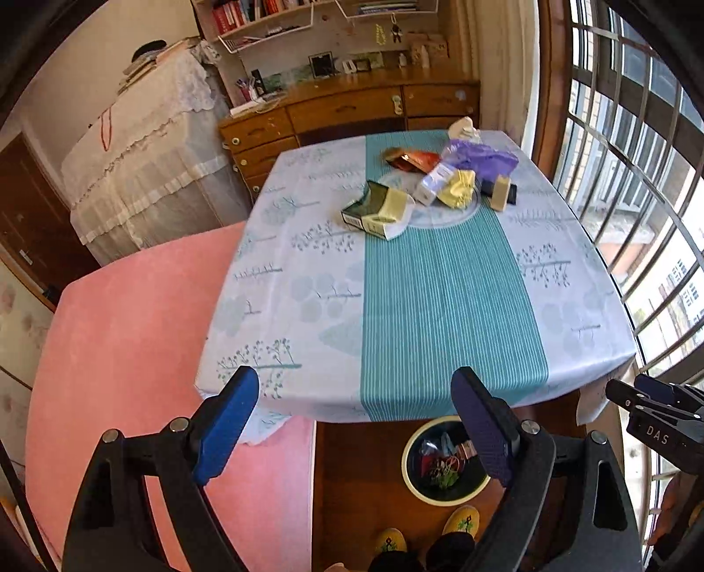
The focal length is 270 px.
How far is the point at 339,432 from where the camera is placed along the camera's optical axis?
85.3 cm

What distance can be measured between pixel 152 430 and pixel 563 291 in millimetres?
816

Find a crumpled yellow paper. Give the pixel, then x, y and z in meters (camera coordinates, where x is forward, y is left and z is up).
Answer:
(459,189), at (0.393, -0.178, 0.176)

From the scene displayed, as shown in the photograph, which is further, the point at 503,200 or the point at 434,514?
the point at 434,514

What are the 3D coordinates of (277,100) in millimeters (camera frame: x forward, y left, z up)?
(944, 327, 878)

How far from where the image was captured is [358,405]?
302mm

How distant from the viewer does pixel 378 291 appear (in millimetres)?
362

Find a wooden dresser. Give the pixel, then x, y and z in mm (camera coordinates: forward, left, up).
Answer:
(343, 110), at (944, 29, 786)

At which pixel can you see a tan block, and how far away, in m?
(501, 199), 0.384 m

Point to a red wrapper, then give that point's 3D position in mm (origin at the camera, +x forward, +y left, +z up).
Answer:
[411, 161], at (478, -119, 269)

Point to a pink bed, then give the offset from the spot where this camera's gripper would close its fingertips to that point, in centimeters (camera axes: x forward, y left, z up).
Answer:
(132,352), offset (43.1, 60.6, -11.8)

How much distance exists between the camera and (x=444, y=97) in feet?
2.798

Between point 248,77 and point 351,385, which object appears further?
point 248,77

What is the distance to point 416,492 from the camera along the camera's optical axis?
0.512m

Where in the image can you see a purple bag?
[481, 156]

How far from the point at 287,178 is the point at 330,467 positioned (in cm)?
88.5

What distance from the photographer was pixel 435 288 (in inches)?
13.69

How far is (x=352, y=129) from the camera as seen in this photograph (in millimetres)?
1019

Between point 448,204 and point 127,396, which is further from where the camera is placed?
point 127,396

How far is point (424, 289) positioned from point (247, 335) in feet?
0.828

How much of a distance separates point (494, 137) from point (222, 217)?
1.276 metres

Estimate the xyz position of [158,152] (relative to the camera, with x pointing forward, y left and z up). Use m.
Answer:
(0.941, 0.951, 0.718)

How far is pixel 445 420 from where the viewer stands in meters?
0.608
